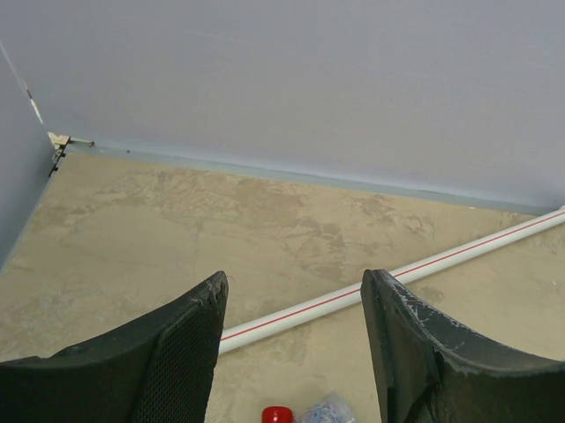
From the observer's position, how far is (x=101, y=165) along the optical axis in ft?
2.029

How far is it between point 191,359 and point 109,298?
1.476 ft

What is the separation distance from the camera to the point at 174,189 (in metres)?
0.610

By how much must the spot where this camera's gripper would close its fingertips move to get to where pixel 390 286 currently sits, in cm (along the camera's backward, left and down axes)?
(2.8, -2.7, -0.2)

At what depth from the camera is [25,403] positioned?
0.049 m

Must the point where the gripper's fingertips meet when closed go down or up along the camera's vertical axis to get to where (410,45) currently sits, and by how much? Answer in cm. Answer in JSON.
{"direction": "up", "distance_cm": 23.2}

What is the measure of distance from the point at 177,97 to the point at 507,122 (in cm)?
48.4

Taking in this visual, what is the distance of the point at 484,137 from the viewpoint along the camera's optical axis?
0.564 metres

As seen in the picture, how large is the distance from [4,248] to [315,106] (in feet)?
1.494

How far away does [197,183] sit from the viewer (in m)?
0.621

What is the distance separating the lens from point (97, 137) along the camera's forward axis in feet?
2.091

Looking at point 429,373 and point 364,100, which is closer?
point 429,373

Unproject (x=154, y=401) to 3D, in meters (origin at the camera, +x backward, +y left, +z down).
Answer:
(-0.079, 0.025, 0.038)

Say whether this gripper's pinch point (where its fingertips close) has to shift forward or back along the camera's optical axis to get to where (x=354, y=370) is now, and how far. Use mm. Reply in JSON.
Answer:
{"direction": "forward", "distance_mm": 333}

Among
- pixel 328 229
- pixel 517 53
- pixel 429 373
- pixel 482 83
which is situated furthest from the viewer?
pixel 328 229

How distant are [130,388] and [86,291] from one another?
49.4cm

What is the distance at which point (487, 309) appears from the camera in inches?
21.62

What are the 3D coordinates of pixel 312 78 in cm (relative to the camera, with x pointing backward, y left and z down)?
(-50.6, -4.2, -17.7)

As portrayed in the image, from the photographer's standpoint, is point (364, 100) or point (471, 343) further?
point (364, 100)

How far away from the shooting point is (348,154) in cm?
61.9

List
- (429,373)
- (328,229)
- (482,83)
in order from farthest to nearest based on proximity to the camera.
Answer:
(328,229)
(482,83)
(429,373)

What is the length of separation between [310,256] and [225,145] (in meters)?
0.227

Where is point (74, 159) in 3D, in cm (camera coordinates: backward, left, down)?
(-62.0, 31.9, -8.1)

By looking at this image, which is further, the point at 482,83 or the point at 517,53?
the point at 482,83

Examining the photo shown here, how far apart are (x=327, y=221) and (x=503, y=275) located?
304 millimetres

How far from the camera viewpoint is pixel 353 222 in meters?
0.612

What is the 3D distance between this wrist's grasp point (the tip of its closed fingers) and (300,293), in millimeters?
395
